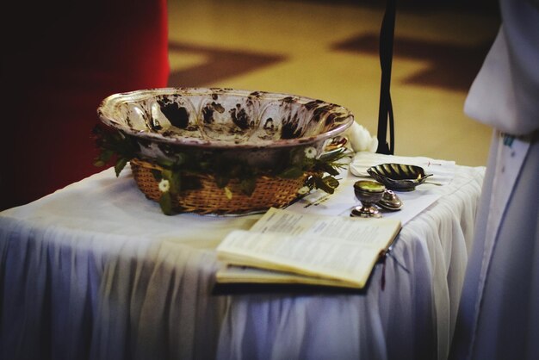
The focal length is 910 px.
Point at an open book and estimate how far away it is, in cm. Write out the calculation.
Position in the image: (306, 249)
Edges: (218, 256), (395, 237)
Size in the image = √((395 - 218)² + (256 - 237)²) = 178 px
True size ≈ 25.5 cm
Distance = focal length · true size / size in the image = 910 · 25.5 / 178 = 130.4 cm
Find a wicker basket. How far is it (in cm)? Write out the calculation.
Position in the image: (217, 195)
Edges: (138, 185), (296, 197)
Size in the image = √((296 - 138)² + (197 - 185)²) = 158 px
True size ≈ 25.5 cm
Distance = focal length · true size / size in the image = 910 · 25.5 / 158 = 146.9 cm
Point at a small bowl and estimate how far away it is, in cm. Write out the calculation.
Position in the image: (399, 176)
Edges: (367, 171), (431, 175)
Size in the image = √((431 - 367)² + (175 - 171)²) = 64 px
True size ≈ 11.5 cm
Distance = focal length · true size / size in the image = 910 · 11.5 / 64 = 163.5 cm
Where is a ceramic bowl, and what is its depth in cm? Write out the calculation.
Position in the image: (223, 122)
Edges: (99, 115), (349, 126)
Size in the image = √((349 - 99)² + (126 - 115)²) = 250 px
True size ≈ 45.7 cm
Distance = focal length · true size / size in the image = 910 · 45.7 / 250 = 166.3 cm
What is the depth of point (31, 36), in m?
2.037
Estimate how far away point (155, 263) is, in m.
1.368
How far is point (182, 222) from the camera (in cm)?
144.1
